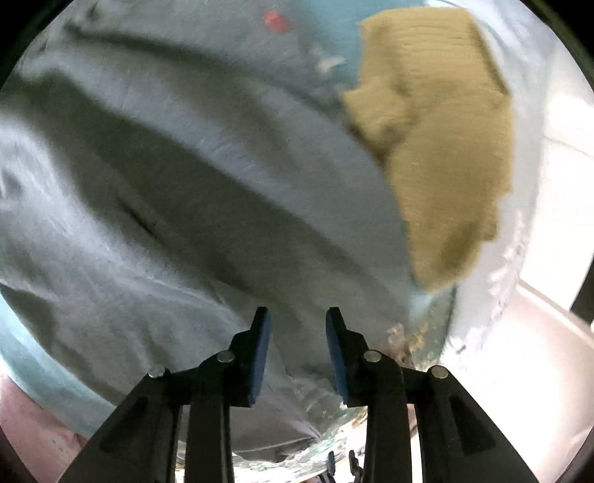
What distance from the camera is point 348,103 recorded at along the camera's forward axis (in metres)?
0.137

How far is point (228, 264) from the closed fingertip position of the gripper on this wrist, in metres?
0.057

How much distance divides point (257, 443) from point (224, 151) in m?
0.359

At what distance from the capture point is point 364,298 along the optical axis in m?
0.222

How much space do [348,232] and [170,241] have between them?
0.133 metres

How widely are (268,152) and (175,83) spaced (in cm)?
7.7

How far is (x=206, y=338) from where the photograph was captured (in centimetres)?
16.1

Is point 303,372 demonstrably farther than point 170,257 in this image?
Yes

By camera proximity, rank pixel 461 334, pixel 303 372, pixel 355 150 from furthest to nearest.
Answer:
pixel 461 334 > pixel 303 372 > pixel 355 150

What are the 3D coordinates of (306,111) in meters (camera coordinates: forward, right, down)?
(0.129, 0.008, -0.096)

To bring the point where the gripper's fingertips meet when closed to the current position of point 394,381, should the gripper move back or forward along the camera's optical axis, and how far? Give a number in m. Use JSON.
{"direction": "back", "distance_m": 0.070}

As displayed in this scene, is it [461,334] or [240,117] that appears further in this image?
[461,334]

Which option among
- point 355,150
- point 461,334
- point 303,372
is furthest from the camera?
point 461,334

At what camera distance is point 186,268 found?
13.4 centimetres

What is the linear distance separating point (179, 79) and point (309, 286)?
17.9 centimetres

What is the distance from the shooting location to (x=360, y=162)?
161 millimetres

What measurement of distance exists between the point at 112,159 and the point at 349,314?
0.782 ft

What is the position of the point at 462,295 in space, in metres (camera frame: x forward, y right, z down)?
(0.325, 0.299, 0.070)

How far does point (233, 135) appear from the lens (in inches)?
4.68

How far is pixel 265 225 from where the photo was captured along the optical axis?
151mm

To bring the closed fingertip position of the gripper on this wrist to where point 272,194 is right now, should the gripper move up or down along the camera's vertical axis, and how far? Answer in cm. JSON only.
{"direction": "up", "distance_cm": 7.5}

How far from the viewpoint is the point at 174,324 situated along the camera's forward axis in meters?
0.146

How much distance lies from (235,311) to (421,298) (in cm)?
25.4

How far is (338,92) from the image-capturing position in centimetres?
13.0

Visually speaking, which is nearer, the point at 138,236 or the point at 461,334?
the point at 138,236

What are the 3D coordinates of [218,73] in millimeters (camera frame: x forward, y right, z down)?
(97, -46, -110)

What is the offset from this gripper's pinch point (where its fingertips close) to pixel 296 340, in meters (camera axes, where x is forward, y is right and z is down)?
(0.072, 0.001, 0.043)
